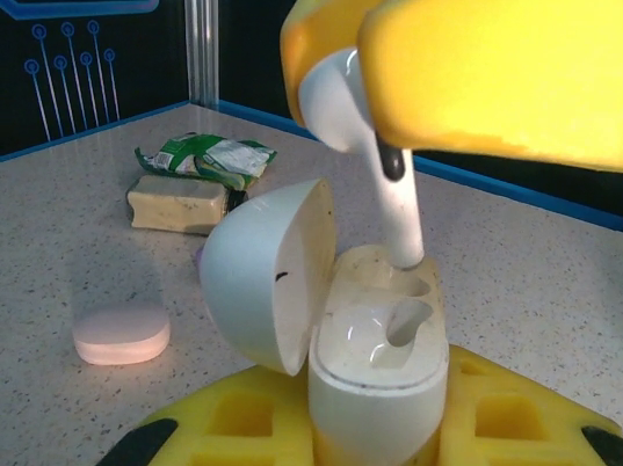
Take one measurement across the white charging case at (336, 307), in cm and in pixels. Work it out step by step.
True size ≈ 4.2 cm
Edge pixels: (245, 203), (437, 424)
Size in the image = √((437 - 245)² + (424 - 203)²) = 293 px
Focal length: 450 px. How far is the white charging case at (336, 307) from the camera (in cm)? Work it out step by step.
Depth = focal length × true size / size in the image = 450 × 4.2 / 293 = 6.5 cm
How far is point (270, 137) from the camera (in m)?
0.686
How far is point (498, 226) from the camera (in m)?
0.548
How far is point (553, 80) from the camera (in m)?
0.051
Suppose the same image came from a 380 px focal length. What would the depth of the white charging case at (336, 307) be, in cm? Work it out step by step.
Depth = focal length × true size / size in the image = 380 × 4.2 / 293 = 5.4 cm
